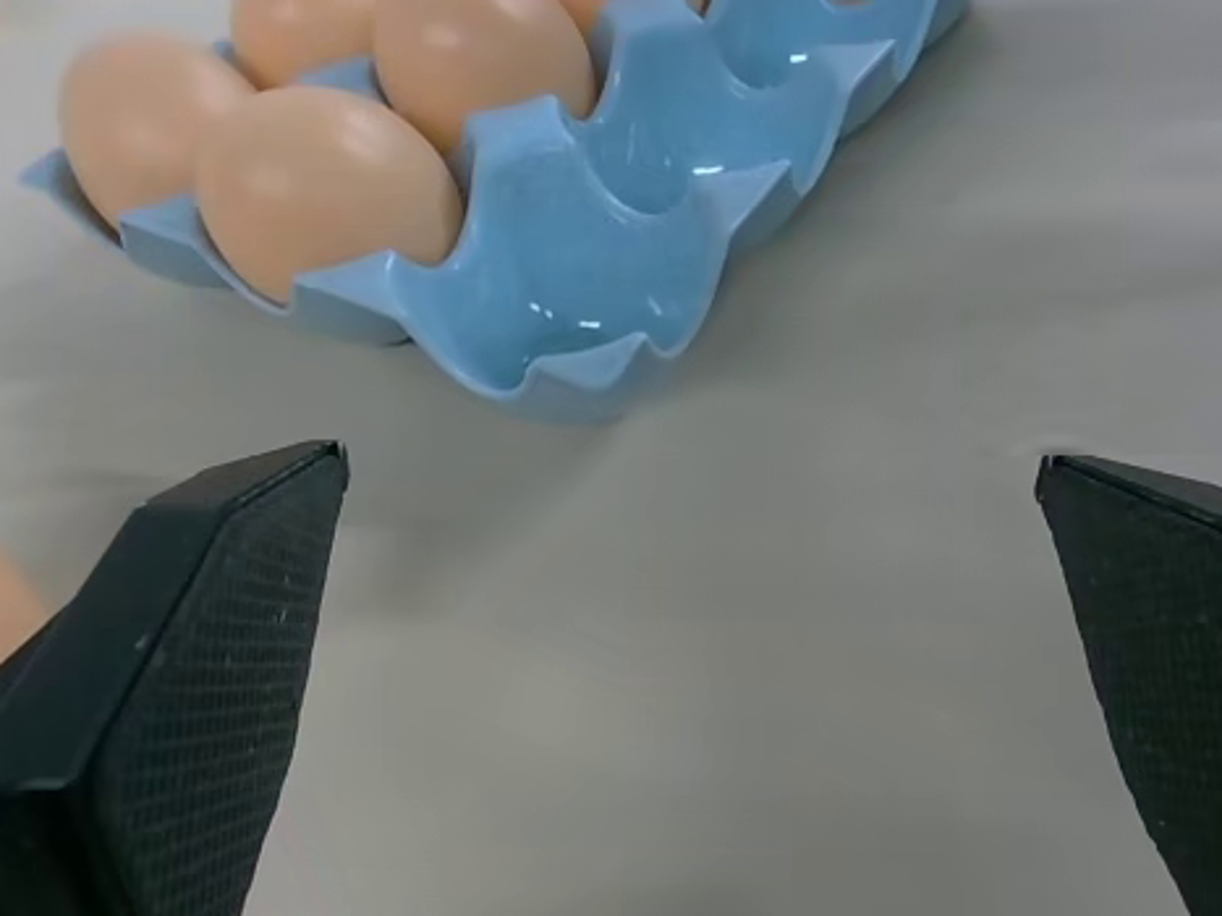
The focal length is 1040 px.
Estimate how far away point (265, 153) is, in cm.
16.7
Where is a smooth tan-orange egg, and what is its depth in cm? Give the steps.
Pixel: (317, 179)
Endpoints: (200, 216), (438, 155)
Size in pixels = √((438 - 200)² + (216 - 155)²) = 246 px
True size ≈ 4.1 cm
Depth = focal length · true size / size in pixels = 1040 · 4.1 / 246 = 17.3 cm
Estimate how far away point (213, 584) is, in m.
0.070
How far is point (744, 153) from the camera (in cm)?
20.8
